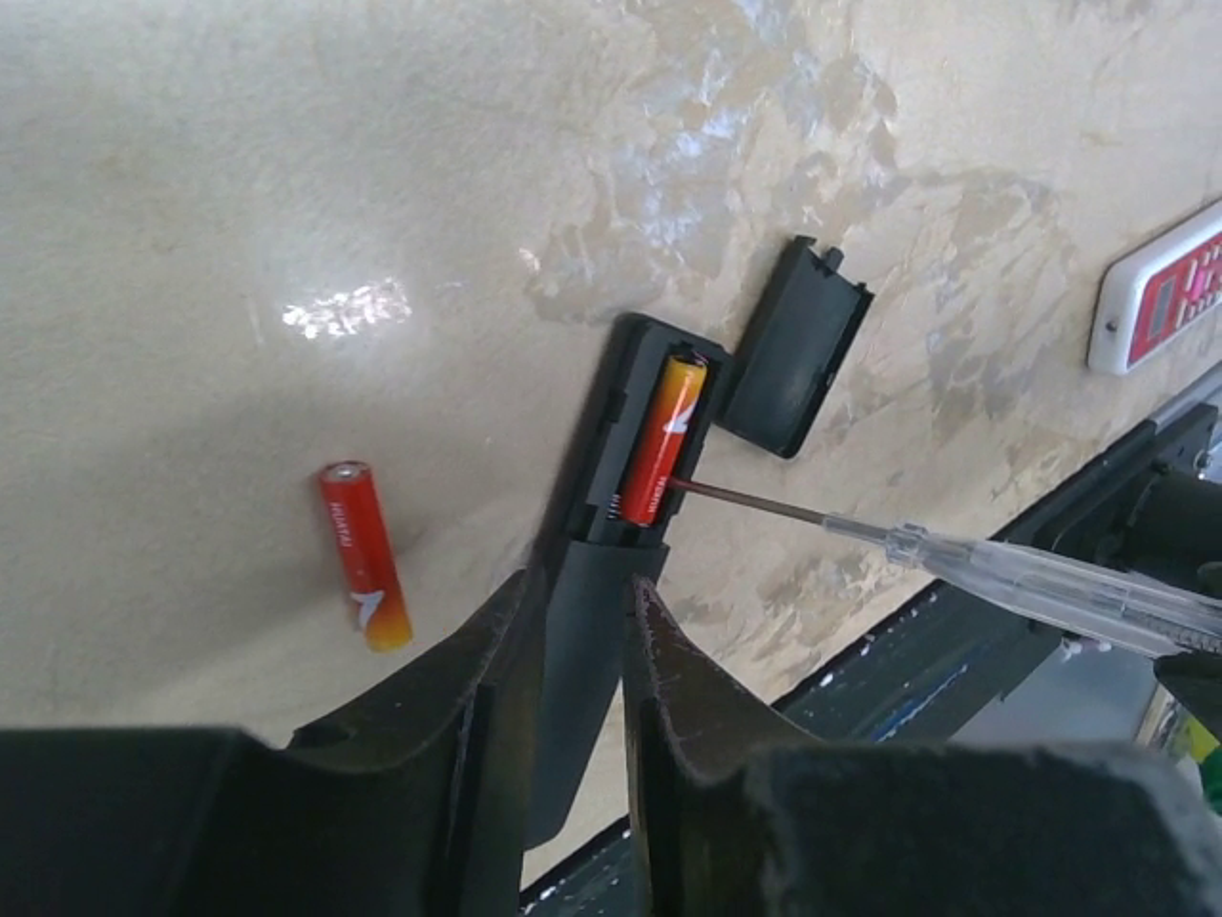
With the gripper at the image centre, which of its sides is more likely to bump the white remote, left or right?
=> right
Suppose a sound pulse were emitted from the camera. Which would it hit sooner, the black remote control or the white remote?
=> the black remote control
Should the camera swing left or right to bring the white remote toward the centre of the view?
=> right
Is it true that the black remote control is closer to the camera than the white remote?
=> yes
